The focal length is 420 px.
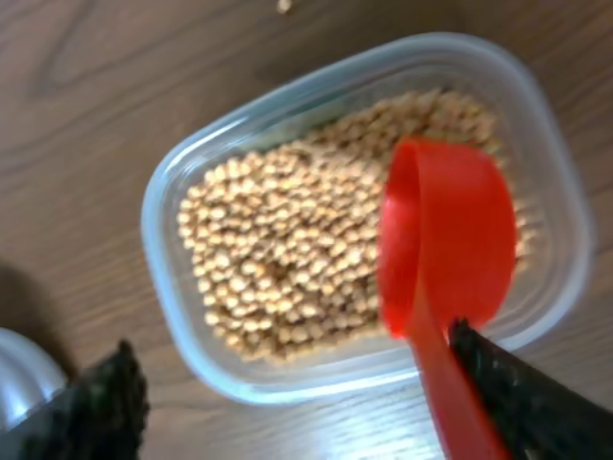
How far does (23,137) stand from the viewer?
276 millimetres

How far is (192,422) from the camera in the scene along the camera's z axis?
0.840 feet

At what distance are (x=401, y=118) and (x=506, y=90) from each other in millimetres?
39

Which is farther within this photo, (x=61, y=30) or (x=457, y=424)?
(x=61, y=30)

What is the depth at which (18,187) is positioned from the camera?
27.9 centimetres

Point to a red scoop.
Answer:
(447, 243)

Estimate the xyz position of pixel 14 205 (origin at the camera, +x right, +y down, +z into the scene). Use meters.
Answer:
(-0.208, -0.018, 0.281)

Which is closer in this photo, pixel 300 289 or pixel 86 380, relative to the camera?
pixel 86 380

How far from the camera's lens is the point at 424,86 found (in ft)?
0.544

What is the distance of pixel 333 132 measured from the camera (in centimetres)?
17.6

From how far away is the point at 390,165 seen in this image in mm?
172

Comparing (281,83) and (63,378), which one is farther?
(63,378)

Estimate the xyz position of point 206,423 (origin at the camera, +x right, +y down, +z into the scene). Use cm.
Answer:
(-6.2, 12.0, 25.4)

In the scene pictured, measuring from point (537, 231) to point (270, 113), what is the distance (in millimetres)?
109

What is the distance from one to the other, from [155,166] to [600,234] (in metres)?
0.242

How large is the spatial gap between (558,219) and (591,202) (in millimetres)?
75

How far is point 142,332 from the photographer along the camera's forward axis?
26.1cm

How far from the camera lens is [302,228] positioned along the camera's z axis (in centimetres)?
18.8

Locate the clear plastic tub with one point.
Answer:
[165,281]
